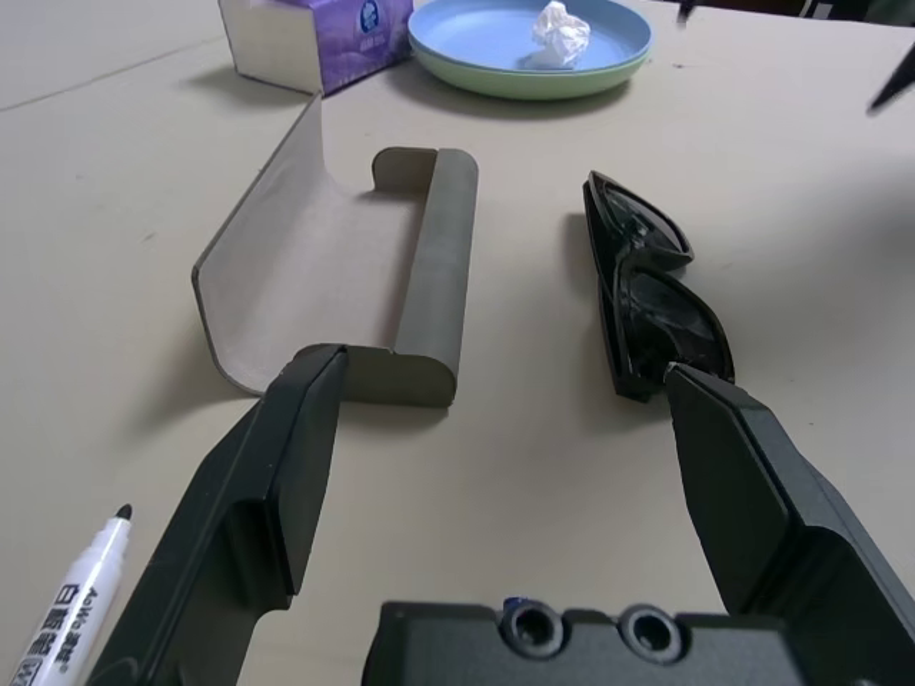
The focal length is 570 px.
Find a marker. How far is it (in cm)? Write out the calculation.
Pixel: (59, 649)
Opposite edges: (58, 589), (104, 612)
Span in pixels = √((104 - 58)² + (612 - 589)²) = 51 px
Real span ≈ 1.3 cm
Depth = focal length · real span / span in pixels = 570 · 1.3 / 51 = 14.5 cm
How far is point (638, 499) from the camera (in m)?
0.18
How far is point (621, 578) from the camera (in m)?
0.17
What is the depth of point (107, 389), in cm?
21.3
